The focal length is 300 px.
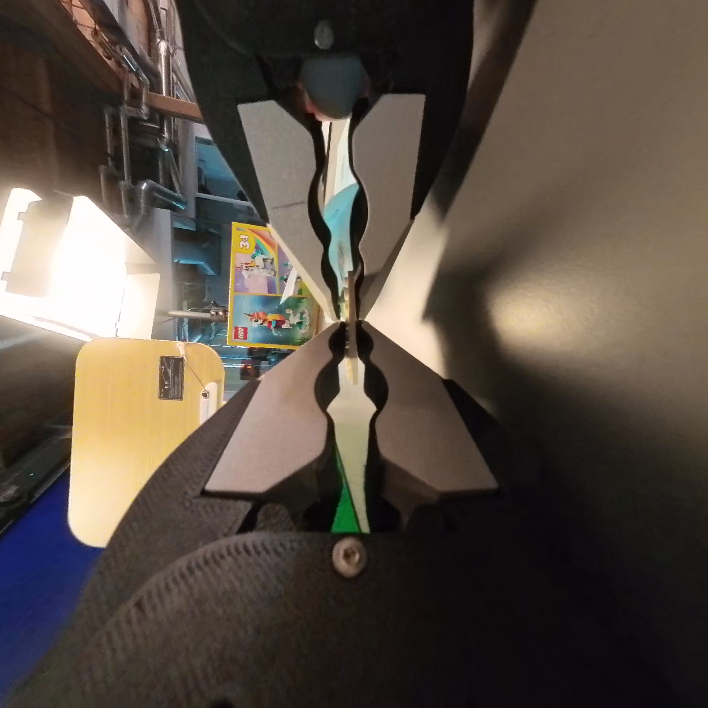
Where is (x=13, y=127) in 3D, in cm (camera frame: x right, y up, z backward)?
(-332.9, 221.4, -290.7)

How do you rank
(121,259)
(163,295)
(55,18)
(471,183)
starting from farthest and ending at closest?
(163,295), (55,18), (121,259), (471,183)

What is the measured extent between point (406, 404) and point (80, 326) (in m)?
0.68

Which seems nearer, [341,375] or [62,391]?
[341,375]

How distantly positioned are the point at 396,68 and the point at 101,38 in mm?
5547

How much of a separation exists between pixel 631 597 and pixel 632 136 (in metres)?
0.10

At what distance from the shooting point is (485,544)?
0.06m

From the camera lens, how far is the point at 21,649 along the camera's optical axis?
0.91 meters

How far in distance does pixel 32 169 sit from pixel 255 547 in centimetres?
482.4

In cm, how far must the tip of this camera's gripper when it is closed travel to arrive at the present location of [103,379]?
52.1

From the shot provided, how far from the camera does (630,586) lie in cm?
6.0

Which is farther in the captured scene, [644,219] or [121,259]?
[121,259]

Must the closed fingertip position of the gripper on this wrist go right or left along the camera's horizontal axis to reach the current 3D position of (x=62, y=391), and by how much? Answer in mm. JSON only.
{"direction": "left", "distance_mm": 3378}

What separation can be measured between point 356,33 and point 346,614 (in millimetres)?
140

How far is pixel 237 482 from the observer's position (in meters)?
0.07

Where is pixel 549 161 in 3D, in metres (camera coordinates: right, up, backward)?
(0.055, 0.054, -0.084)

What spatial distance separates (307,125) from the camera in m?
0.11

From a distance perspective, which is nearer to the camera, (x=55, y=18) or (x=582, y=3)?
(x=582, y=3)

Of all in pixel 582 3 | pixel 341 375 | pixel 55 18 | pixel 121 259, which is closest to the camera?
pixel 582 3

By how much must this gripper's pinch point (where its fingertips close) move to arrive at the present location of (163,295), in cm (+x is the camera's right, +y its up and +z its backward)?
(-302.1, 91.6, -455.0)

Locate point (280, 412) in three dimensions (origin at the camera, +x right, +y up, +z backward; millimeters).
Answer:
(-21, -16, -84)

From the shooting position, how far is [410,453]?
72mm

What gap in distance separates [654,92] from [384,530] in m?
0.20

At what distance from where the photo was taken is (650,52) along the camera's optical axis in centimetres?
6.2

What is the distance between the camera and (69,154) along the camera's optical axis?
135.35 inches

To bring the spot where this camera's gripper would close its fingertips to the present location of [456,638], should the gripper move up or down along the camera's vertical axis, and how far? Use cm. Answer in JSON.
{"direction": "down", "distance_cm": 5.5}

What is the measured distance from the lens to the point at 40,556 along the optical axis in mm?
1170
